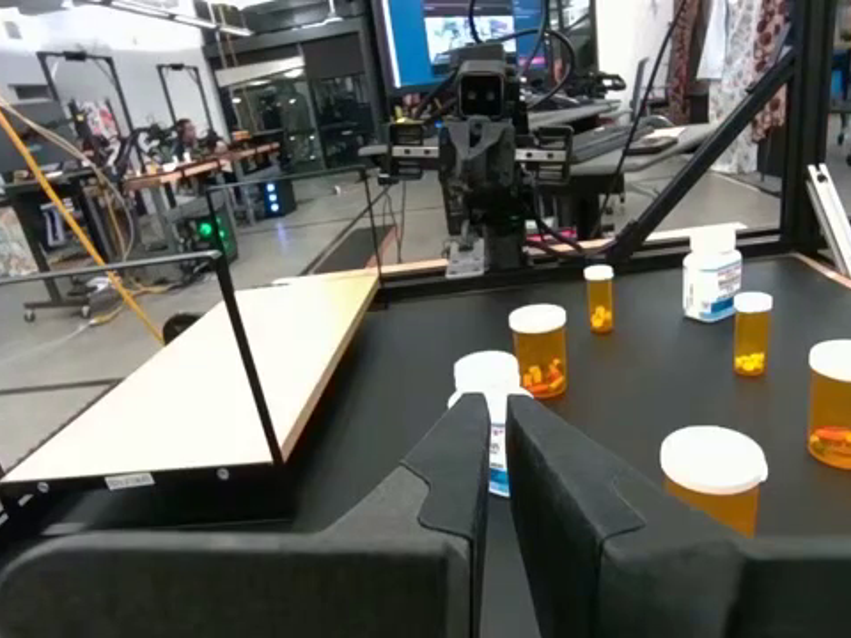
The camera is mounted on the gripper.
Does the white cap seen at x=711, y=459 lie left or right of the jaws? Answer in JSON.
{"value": "right"}

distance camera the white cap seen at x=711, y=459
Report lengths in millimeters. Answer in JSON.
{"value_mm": 263}

